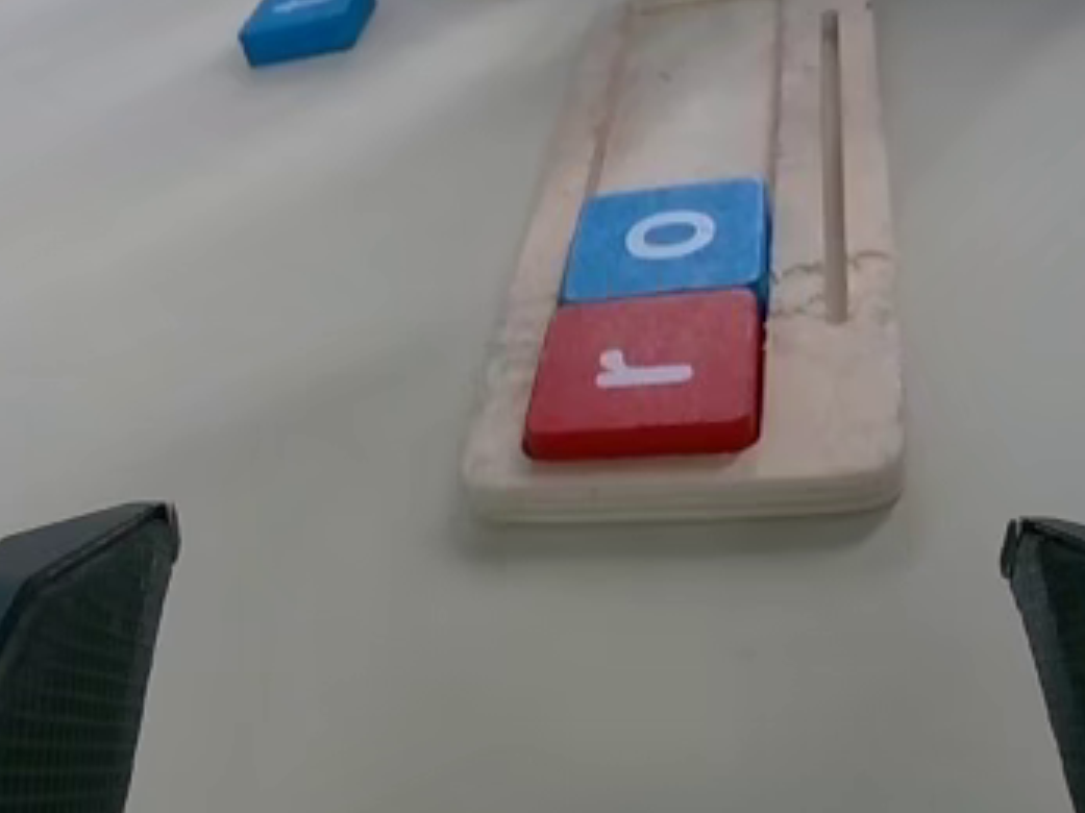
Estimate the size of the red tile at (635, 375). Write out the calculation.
True size ≈ 3.5 cm
Edge pixels: (536, 380), (761, 370)
Apparent size = √((761 - 536)² + (380 - 370)²) = 225 px
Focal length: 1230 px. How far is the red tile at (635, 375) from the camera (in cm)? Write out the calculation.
Distance = focal length × true size / apparent size = 1230 × 3.5 / 225 = 19.1 cm
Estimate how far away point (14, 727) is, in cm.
6.9
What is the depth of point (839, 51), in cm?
26.8
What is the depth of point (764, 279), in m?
0.204
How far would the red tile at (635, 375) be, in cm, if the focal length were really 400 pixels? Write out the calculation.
Distance = focal length × true size / apparent size = 400 × 3.5 / 225 = 6.2 cm
